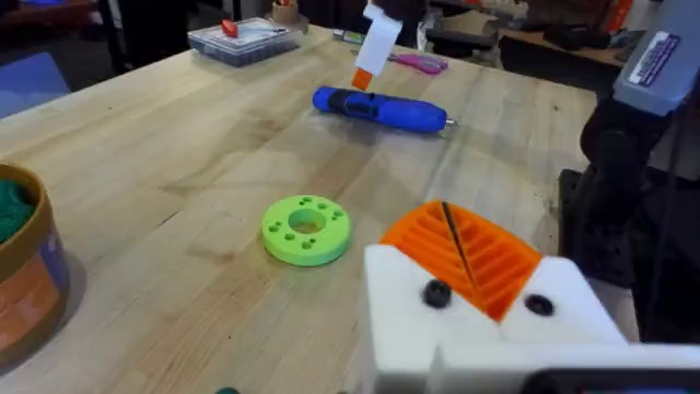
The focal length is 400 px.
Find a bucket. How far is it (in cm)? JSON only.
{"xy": [33, 258], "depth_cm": 25.5}
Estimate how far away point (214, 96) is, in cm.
63.8
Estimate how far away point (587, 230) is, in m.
0.432
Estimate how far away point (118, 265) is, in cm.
35.4
